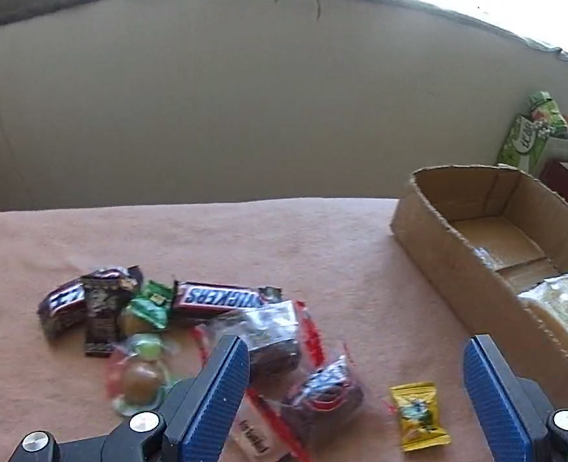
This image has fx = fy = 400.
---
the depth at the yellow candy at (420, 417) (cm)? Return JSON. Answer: {"value_cm": 20.5}
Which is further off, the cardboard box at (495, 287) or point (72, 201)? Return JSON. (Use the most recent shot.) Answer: {"value": "point (72, 201)"}
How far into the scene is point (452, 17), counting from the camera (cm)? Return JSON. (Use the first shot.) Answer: {"value_cm": 65.3}
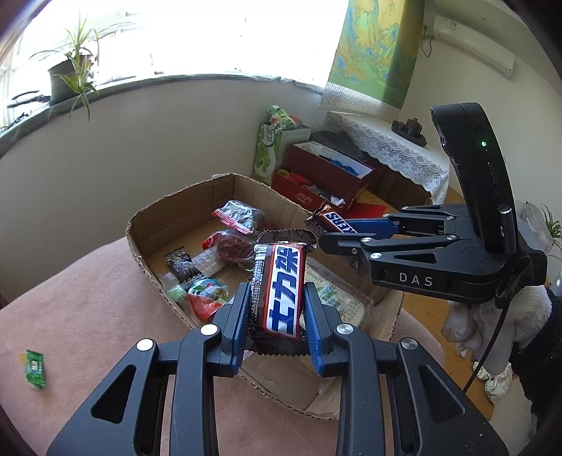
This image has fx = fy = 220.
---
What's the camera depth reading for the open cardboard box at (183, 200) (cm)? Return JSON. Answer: {"value_cm": 24.3}
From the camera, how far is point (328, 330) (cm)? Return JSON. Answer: {"value_cm": 7.9}
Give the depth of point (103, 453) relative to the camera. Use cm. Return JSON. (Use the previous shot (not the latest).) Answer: {"value_cm": 6.6}
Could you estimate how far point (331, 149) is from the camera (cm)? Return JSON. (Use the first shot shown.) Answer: {"value_cm": 79.3}
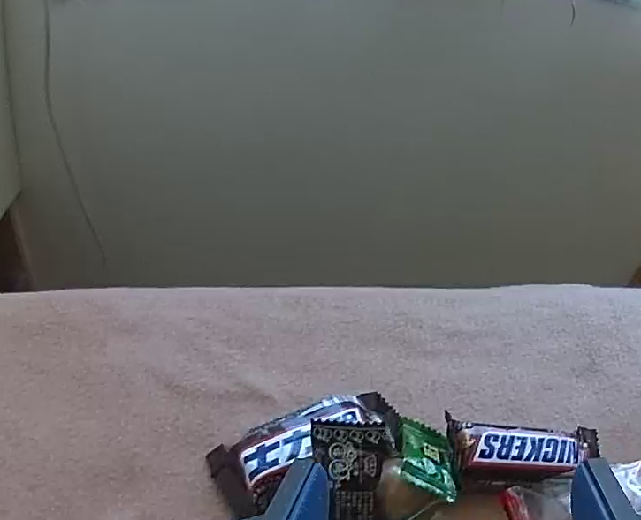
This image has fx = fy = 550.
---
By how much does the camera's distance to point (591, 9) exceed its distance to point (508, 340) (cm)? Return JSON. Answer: {"value_cm": 27.9}
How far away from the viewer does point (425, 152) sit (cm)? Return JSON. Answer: {"value_cm": 67.0}
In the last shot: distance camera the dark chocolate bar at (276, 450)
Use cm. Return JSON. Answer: {"value_cm": 20.0}
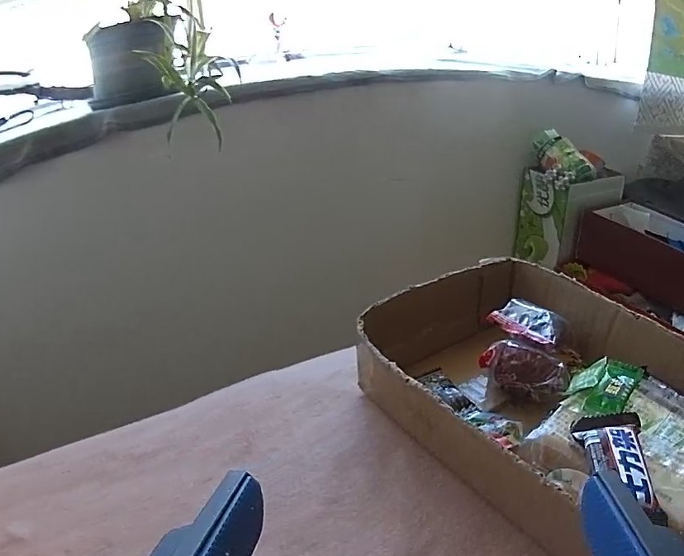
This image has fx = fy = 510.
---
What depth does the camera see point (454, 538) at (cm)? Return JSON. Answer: {"value_cm": 24.7}
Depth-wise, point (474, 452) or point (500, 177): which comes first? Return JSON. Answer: {"value": "point (474, 452)"}
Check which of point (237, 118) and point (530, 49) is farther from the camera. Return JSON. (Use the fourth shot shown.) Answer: {"value": "point (530, 49)"}
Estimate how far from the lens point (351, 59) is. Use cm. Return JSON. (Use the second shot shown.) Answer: {"value_cm": 79.4}
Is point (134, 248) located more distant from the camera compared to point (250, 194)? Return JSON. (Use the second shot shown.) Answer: {"value": false}
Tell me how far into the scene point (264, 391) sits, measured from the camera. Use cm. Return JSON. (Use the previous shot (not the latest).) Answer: {"value_cm": 24.7}
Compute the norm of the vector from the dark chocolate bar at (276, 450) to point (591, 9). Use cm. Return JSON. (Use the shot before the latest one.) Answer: {"value_cm": 63.1}
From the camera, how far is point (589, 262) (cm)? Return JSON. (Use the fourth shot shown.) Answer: {"value_cm": 88.1}
